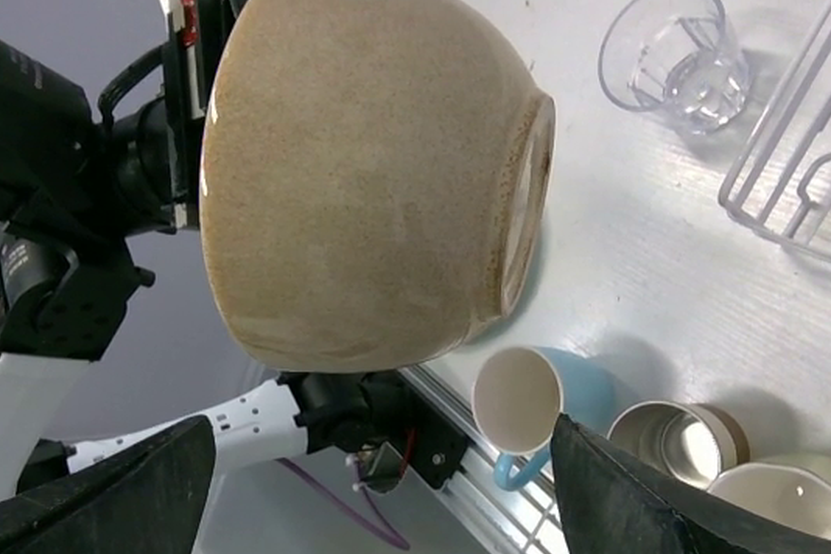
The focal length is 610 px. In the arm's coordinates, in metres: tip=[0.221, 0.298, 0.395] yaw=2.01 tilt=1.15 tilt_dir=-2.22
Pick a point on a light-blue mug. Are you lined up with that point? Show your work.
Light-blue mug: at (525, 386)
Spot straight below the gripper: (801, 411)
Gap right in the image ≈ -0.170 m
Gap up in the image ≈ 0.018 m
Image right, in the arm's axes = (cos(yaw), sin(yaw)) = (cos(2.01), sin(2.01)) = (-0.425, 0.905)
Image up, in the arm's axes = (-sin(yaw), cos(yaw)) = (-0.905, -0.425)
Move = gap right × image right + gap up × image up = -0.170 × (-0.425, 0.905) + 0.018 × (-0.905, -0.425) = (0.056, -0.162) m
Goal = tip + move = (0.221, 0.298) + (0.056, -0.162) = (0.277, 0.136) m
Distance to move = √(0.056² + (-0.162)²) = 0.171 m
Lined up (within 0.02 m)? 0.171 ≥ 0.02, so no
